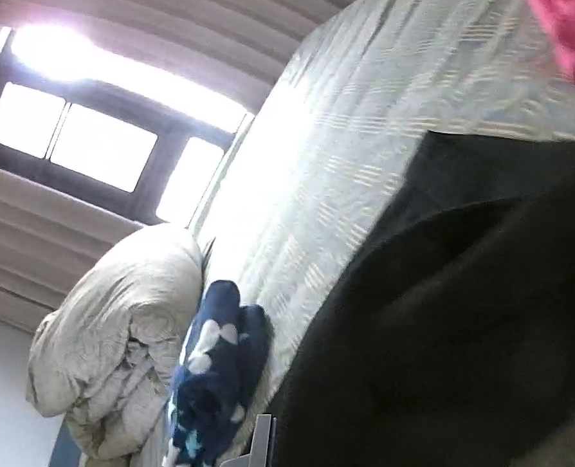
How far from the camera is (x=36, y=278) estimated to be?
6.760 feet

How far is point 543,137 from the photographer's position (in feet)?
0.696

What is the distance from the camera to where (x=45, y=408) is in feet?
3.033

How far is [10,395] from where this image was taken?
5.156ft

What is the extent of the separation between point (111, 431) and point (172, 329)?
1.586 ft

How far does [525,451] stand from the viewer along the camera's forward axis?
0.135 metres

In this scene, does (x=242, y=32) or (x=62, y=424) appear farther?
(x=242, y=32)

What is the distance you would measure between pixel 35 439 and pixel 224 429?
161.8cm

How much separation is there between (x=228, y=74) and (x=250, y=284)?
1690mm

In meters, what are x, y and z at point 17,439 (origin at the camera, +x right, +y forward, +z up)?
(-1.278, 1.357, -0.865)

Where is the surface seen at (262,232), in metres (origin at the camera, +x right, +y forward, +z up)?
(-0.044, 0.722, 0.002)

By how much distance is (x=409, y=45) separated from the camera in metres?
0.483

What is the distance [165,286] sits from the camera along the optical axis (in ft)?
3.099

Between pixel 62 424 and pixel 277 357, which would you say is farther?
pixel 62 424

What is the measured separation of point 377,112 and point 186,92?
76.60 inches

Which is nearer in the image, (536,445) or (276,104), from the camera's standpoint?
(536,445)

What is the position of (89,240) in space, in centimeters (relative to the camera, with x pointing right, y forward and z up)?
(-111.7, 208.5, 0.8)

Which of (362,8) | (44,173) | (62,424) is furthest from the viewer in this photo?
(44,173)

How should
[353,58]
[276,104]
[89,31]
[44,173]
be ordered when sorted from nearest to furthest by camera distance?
[353,58] → [276,104] → [89,31] → [44,173]

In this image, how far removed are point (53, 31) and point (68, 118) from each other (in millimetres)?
571

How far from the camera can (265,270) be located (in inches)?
24.12

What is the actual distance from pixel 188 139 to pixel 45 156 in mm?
910

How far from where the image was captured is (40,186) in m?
1.956
